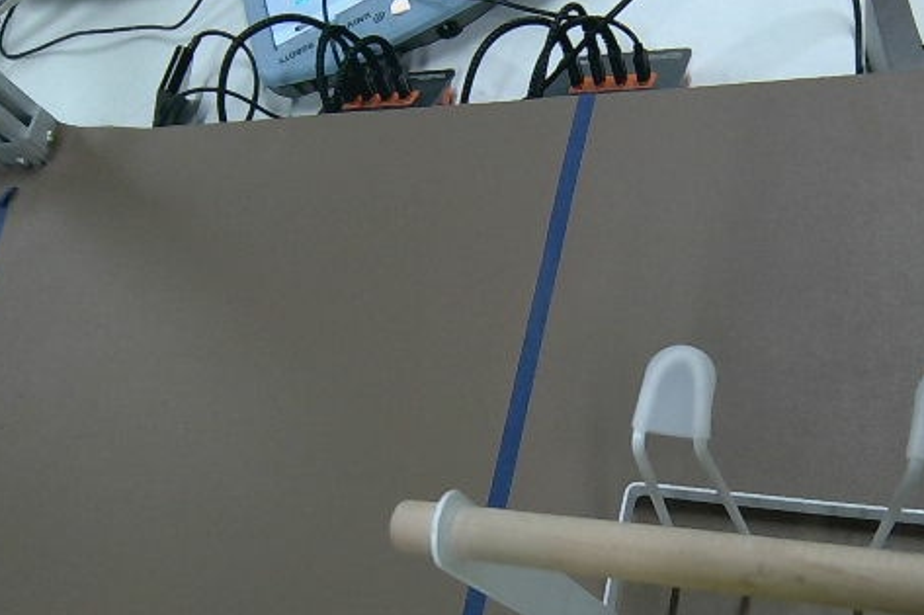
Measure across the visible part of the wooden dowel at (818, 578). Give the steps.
Physical size ≈ 1.3 cm
Opposite edges: (816, 604), (823, 542)
Size in the image = √((823 − 816)² + (604 − 542)²) = 62 px
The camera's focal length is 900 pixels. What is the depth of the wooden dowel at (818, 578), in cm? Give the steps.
Depth = focal length × physical size ÷ size in the image = 900 × 1.3 ÷ 62 = 18.9 cm
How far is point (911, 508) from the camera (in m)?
0.359
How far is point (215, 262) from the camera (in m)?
0.528
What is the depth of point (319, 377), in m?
0.474
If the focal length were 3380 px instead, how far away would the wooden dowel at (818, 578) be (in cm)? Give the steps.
Depth = focal length × physical size ÷ size in the image = 3380 × 1.3 ÷ 62 = 70.9 cm
